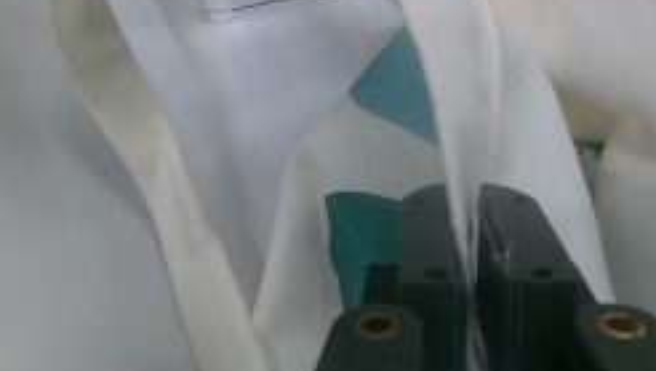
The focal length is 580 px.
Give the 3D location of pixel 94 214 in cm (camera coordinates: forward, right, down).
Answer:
(25.1, -9.3, 1.2)

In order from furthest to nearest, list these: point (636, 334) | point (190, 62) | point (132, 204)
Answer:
point (190, 62) → point (132, 204) → point (636, 334)

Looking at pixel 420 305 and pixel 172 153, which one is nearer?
pixel 420 305

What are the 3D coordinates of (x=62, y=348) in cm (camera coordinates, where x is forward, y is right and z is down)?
(21.9, -9.2, 5.8)

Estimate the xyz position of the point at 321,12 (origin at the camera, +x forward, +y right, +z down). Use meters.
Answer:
(0.324, -0.002, -0.095)

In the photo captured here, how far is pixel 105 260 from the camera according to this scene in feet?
0.784

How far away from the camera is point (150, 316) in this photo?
0.224 m

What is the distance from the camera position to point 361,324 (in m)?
0.071

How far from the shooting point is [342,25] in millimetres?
317

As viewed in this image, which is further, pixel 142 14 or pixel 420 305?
pixel 142 14

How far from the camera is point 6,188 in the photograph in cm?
26.1

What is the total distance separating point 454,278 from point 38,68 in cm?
28.1

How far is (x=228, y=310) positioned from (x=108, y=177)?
0.280 feet

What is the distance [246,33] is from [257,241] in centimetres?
12.7

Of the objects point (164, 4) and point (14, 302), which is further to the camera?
point (164, 4)

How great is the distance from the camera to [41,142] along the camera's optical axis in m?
0.274

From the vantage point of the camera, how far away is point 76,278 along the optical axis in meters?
0.235

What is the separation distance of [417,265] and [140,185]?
18.8 cm

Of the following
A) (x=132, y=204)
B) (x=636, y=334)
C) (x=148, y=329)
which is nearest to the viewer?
(x=636, y=334)

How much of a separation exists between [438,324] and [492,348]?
0.010 m

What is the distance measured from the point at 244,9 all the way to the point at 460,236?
0.264 meters

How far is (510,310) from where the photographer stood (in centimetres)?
7.5

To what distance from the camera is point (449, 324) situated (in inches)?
3.03
